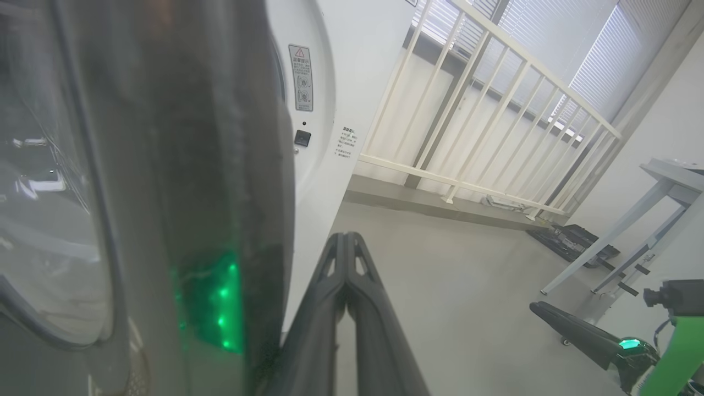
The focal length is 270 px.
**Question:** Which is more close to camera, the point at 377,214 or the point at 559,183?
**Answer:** Closer: the point at 377,214

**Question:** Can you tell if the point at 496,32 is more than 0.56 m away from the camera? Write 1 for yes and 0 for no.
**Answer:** 1

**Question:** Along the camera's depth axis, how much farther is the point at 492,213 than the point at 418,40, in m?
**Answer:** It's 0.6 m deeper.

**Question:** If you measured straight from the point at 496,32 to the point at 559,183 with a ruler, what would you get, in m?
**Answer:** I get 1.4 m.

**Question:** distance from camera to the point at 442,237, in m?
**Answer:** Close to 1.4 m.

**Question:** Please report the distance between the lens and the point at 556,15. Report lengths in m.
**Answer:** Somewhere near 1.4 m.

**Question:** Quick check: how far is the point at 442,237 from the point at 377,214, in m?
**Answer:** roughly 0.4 m

